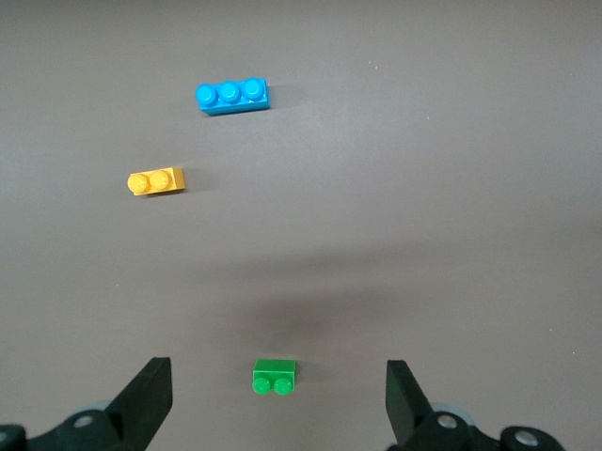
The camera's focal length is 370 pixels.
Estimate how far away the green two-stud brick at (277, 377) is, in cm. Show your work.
True size ≈ 6.1 cm
Opposite edges: (253, 376), (294, 378)
Apparent size = √((294 - 253)² + (378 - 376)²) = 41 px
Distance = focal length · true size / apparent size = 370 · 6.1 / 41 = 55.0 cm
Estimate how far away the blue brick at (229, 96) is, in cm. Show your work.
True size ≈ 9.4 cm
Opposite edges: (197, 101), (268, 92)
Apparent size = √((268 - 197)² + (101 - 92)²) = 72 px
Distance = focal length · true size / apparent size = 370 · 9.4 / 72 = 48.3 cm
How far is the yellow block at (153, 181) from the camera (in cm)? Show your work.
True size ≈ 7.3 cm
Opposite edges: (128, 186), (182, 177)
Apparent size = √((182 - 128)² + (186 - 177)²) = 55 px
Distance = focal length · true size / apparent size = 370 · 7.3 / 55 = 49.1 cm
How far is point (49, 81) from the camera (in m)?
0.530
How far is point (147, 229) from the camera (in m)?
0.556
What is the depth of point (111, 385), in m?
0.593
